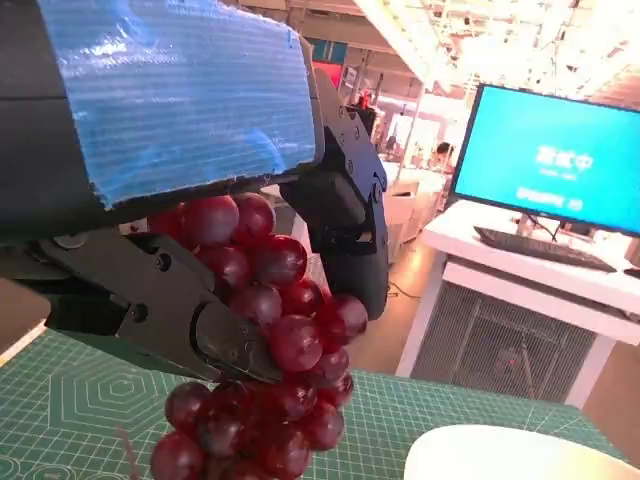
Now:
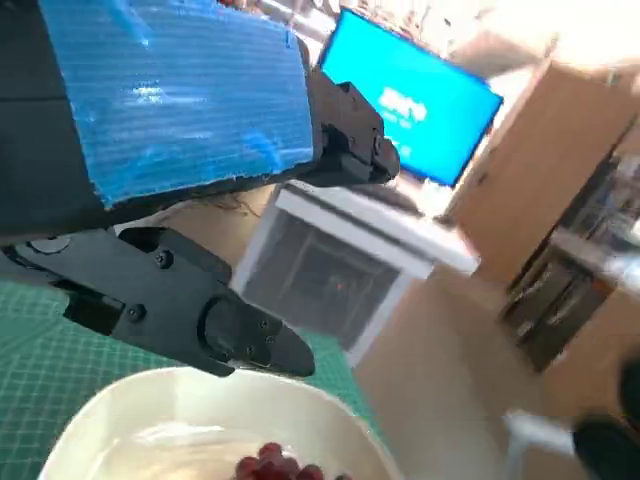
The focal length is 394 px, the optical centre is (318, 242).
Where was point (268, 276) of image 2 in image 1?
[437, 353]
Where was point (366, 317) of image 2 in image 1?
[560, 395]
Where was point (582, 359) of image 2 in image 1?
out of view
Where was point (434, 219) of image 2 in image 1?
[626, 271]
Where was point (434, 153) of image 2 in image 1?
[609, 201]
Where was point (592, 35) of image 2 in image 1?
out of view
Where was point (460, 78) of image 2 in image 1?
[626, 118]
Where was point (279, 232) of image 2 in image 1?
[444, 306]
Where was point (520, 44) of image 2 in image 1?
out of view
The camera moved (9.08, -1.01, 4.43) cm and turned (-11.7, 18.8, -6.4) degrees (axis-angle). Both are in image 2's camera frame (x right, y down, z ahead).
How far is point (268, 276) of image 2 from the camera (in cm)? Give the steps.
In image 1: (437, 353)
Lens distortion: small
Without the rotation = (437, 353) rotated by (11.7, -18.8, 6.4) degrees = (295, 271)
Parallax in x = 295 − 268 = 27 px
Pixels from centre = 295 − 318 = -23 px
Depth = (focal length × move right − pixels from centre × move ahead) / parallax = (394 × 9.08 − (-23) × 4.43) / 27 = (3577.52 − (-101.89)) / 27 = 3679.41 / 27 = 136.3 cm
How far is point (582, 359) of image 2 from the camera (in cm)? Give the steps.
In image 1: out of view, so can't triangulate
Depth ≈ 197.0 cm
